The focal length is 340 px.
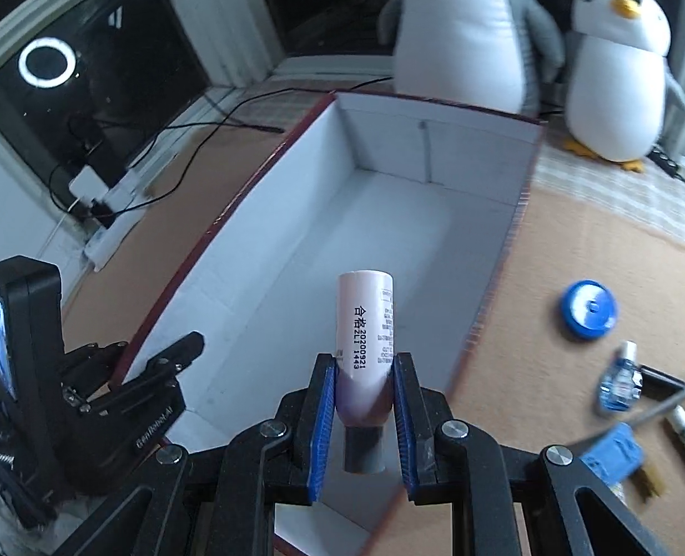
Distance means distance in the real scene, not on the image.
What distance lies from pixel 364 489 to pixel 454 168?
0.282 metres

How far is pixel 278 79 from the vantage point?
0.555 metres

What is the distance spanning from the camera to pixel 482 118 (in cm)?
23.0

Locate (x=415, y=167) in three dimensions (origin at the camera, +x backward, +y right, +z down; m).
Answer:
(-0.322, 0.072, -0.110)

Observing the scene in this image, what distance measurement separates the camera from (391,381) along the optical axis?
11.0cm

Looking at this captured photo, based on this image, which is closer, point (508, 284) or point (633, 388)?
point (633, 388)

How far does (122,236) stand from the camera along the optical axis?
0.422 m

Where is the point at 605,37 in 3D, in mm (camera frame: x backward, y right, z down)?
(-190, 247, -231)

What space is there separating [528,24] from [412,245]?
26.9cm

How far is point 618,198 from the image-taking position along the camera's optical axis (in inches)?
10.53

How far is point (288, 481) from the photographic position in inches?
2.54

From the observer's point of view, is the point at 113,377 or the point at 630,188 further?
the point at 630,188

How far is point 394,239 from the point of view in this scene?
1.006 ft

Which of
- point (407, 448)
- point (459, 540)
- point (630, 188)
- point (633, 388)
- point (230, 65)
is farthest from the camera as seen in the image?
point (230, 65)

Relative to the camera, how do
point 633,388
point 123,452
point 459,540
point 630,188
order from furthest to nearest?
point 630,188 > point 633,388 > point 123,452 > point 459,540

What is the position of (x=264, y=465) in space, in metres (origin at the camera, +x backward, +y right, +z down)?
(-0.067, -0.018, 0.042)

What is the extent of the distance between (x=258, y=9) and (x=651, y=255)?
2.233 feet

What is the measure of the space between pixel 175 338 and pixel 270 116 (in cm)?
39.4

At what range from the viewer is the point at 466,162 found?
0.927 ft

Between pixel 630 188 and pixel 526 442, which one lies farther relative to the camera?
pixel 630 188

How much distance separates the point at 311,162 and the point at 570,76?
11.51 inches

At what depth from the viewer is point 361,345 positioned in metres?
0.112

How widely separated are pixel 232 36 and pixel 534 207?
22.50 inches
